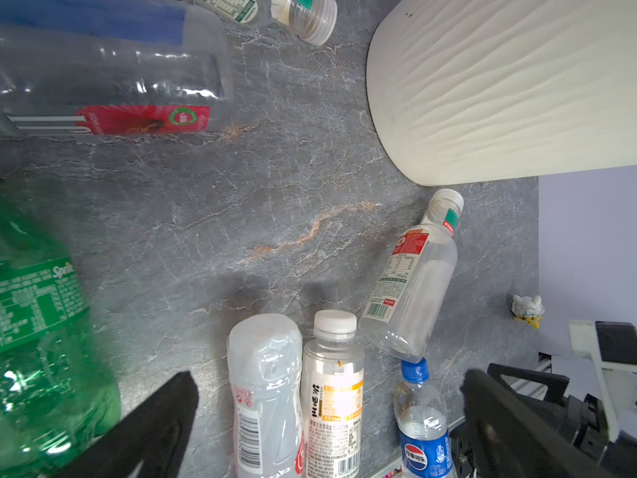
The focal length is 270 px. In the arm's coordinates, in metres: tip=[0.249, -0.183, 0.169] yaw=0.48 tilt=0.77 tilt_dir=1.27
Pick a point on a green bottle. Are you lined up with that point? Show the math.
Green bottle: pixel (28, 392)
Where the gripper would land, going straight down: (212, 310)
Gap right in the image: about -0.092 m
Gap up in the image: about -0.015 m
Image right, in the arm's axes = (cos(yaw), sin(yaw)) = (cos(0.48), sin(0.48)) = (0.887, 0.462)
Image up, in the arm's axes = (-sin(yaw), cos(yaw)) = (-0.462, 0.887)
Move = gap right * image right + gap up * image up = -0.092 * (0.887, 0.462) + (-0.015) * (-0.462, 0.887) = (-0.075, -0.056) m
Target = tip + move = (0.249, -0.183) + (-0.075, -0.056) = (0.174, -0.239) m
Length of the move = sqrt((-0.075)^2 + (-0.056)^2) = 0.094 m
Lined up (within 0.02 m)? 0.094 >= 0.02, so no
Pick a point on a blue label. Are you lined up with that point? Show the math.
Blue label: pixel (426, 457)
Where the gripper would land, going straight down: (212, 310)
Gap right in the image: about 0.228 m
Gap up in the image: about -0.176 m
Image right, in the arm's axes = (cos(yaw), sin(yaw)) = (cos(0.48), sin(0.48)) = (0.887, 0.462)
Image up, in the arm's axes = (-sin(yaw), cos(yaw)) = (-0.462, 0.887)
Move = gap right * image right + gap up * image up = 0.228 * (0.887, 0.462) + (-0.176) * (-0.462, 0.887) = (0.284, -0.051) m
Target = tip + move = (0.249, -0.183) + (0.284, -0.051) = (0.533, -0.234) m
Length of the move = sqrt(0.284^2 + (-0.051)^2) = 0.289 m
Lined up (within 0.02 m)? 0.289 >= 0.02, so no
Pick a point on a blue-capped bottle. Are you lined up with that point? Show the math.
Blue-capped bottle: pixel (418, 400)
Where the gripper would land, going straight down: (212, 310)
Gap right in the image: about 0.227 m
Gap up in the image: about -0.120 m
Image right, in the arm's axes = (cos(yaw), sin(yaw)) = (cos(0.48), sin(0.48)) = (0.887, 0.462)
Image up, in the arm's axes = (-sin(yaw), cos(yaw)) = (-0.462, 0.887)
Move = gap right * image right + gap up * image up = 0.227 * (0.887, 0.462) + (-0.120) * (-0.462, 0.887) = (0.257, -0.002) m
Target = tip + move = (0.249, -0.183) + (0.257, -0.002) = (0.506, -0.185) m
Length of the move = sqrt(0.257^2 + (-0.002)^2) = 0.257 m
Lined up (within 0.02 m)? 0.257 >= 0.02, so no
